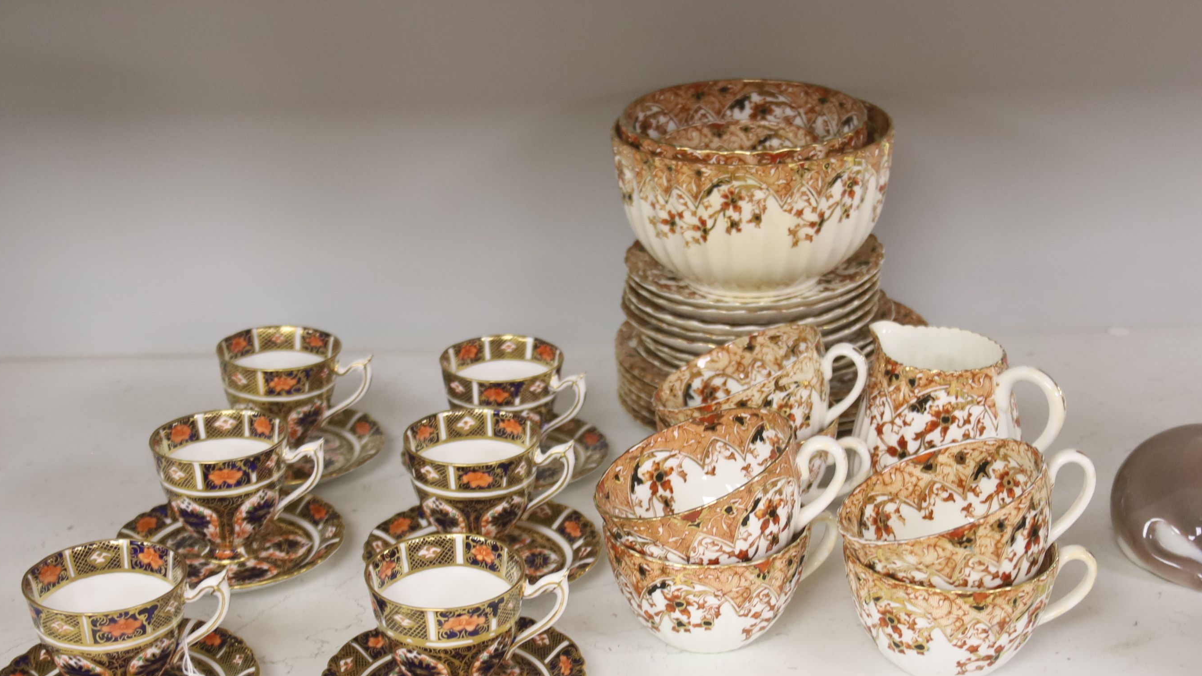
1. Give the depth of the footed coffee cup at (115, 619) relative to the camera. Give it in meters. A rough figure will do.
0.83 m
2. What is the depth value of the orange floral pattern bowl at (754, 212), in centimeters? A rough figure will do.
98 cm
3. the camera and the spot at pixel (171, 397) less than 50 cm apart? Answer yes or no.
no
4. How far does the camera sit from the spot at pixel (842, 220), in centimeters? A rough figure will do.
99 cm
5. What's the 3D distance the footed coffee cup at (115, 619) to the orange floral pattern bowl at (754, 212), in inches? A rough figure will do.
15 in
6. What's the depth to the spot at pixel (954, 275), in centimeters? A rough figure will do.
124 cm
